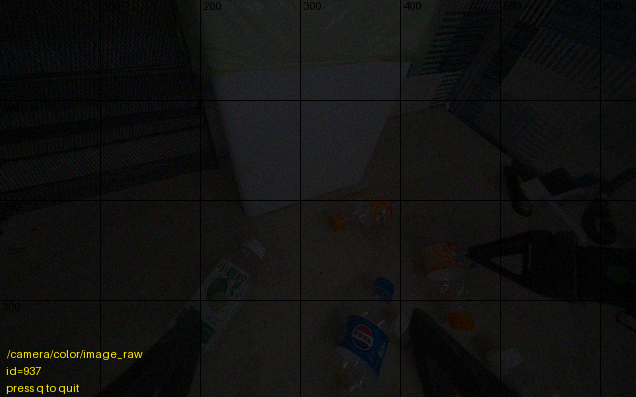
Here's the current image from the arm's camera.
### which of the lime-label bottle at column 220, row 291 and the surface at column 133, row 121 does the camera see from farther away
the surface at column 133, row 121

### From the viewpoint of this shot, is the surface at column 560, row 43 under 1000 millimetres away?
yep

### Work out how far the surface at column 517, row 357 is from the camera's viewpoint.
about 293 millimetres

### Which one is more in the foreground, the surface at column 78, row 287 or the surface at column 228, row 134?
the surface at column 228, row 134

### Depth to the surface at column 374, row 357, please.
about 266 millimetres

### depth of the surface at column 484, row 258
about 304 millimetres

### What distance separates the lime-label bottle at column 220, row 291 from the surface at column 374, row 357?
about 214 millimetres

